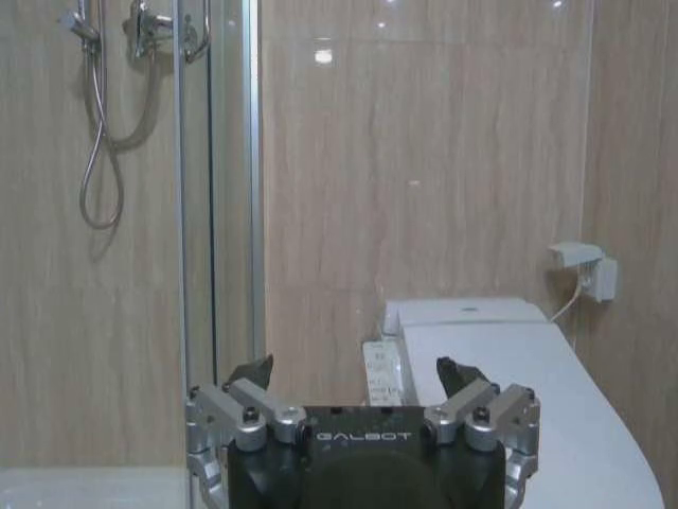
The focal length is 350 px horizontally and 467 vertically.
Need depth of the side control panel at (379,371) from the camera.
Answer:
The side control panel at (379,371) sits about 0.816 meters away.
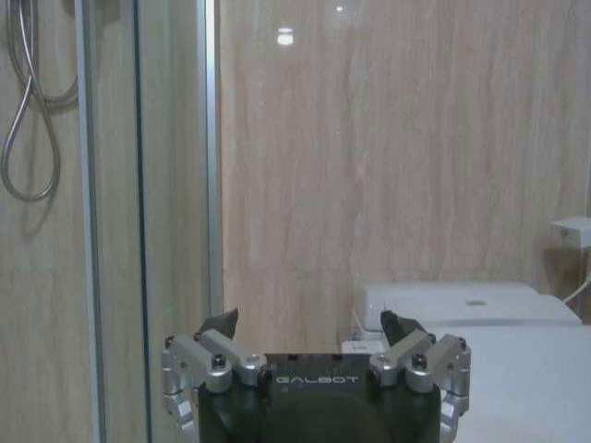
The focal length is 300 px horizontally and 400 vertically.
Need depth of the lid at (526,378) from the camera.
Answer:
The lid at (526,378) sits about 0.483 meters away.
